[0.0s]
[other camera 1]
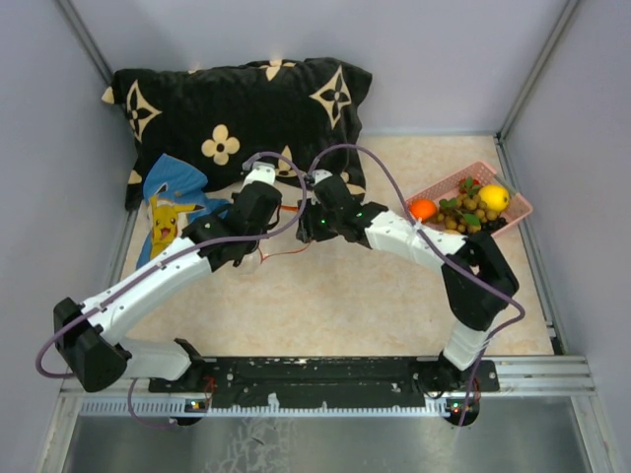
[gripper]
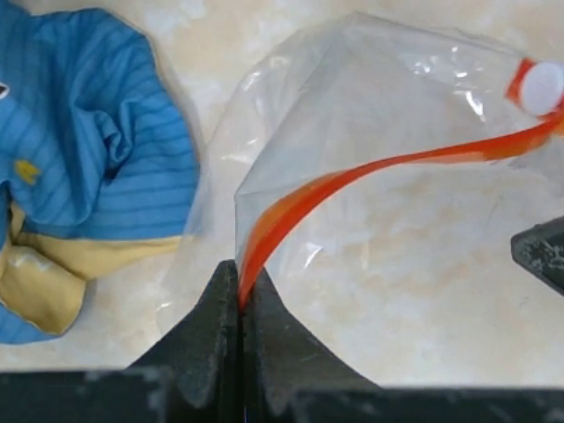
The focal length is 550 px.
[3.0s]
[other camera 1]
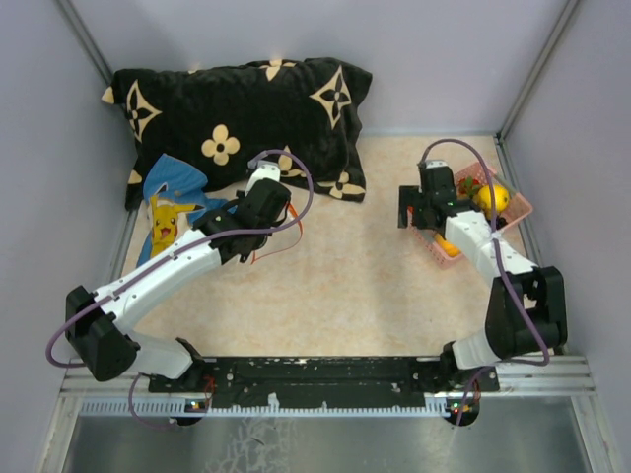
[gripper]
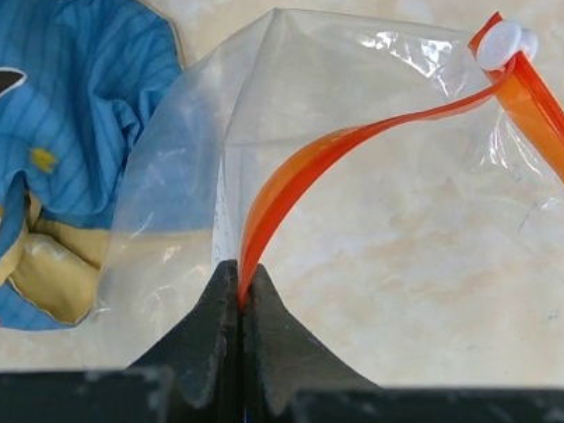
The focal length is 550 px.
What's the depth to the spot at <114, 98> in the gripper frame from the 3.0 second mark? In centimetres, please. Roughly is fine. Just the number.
34
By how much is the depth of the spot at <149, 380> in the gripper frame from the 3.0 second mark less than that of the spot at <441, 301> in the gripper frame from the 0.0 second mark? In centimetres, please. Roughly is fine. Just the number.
30
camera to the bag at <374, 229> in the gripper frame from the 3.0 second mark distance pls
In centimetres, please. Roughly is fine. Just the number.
33
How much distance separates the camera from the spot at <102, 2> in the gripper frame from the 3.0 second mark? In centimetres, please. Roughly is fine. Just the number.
37
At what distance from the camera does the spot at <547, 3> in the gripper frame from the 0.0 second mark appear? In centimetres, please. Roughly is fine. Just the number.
34
